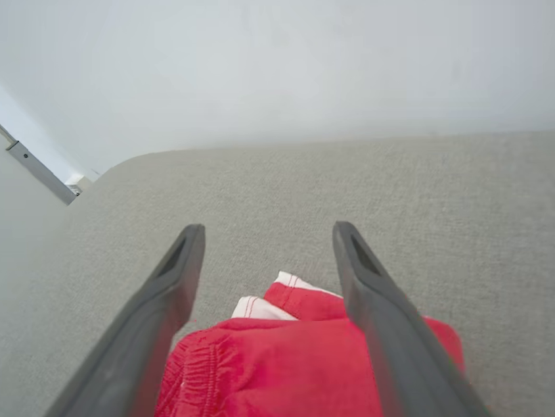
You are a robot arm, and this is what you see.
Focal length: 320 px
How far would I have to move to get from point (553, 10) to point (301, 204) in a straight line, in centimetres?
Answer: The distance is about 33.3 cm.
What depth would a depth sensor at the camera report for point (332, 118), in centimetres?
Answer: 52.7 cm or so.
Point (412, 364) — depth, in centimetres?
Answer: About 6.2 cm from the camera.
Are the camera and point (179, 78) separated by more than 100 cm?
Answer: nope
